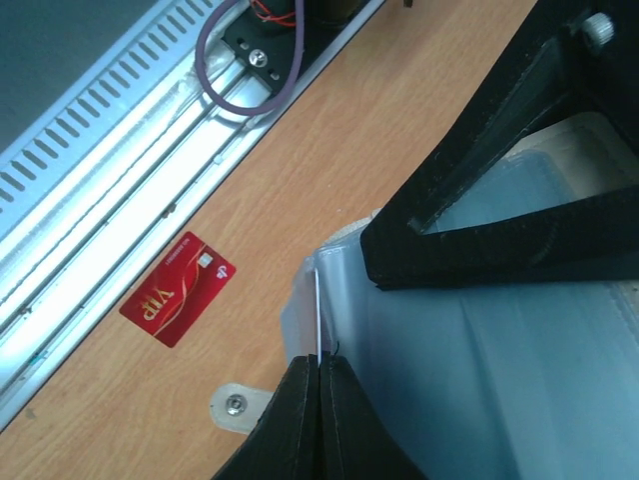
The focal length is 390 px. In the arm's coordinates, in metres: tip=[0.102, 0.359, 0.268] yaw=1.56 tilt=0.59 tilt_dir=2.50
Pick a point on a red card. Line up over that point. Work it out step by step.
Red card: at (190, 277)
Going straight down, the gripper lands at: (208, 281)
Error right in the image ~ -0.014 m
Error up in the image ~ 0.004 m
Image right, in the arm's axes = (cos(yaw), sin(yaw)) = (cos(1.56), sin(1.56)) = (0.011, 1.000)
Image up, in the arm's axes = (-sin(yaw), cos(yaw)) = (-1.000, 0.011)
Move = error right * image right + error up * image up = -0.014 * (0.011, 1.000) + 0.004 * (-1.000, 0.011) = (-0.004, -0.014) m
New position = tip + move = (0.102, 0.359) + (-0.004, -0.014) = (0.098, 0.345) m
Distance to move = sqrt((-0.004)**2 + (-0.014)**2) = 0.015 m
Lined up before moving (within 0.02 m)? 0.015 < 0.02, so yes
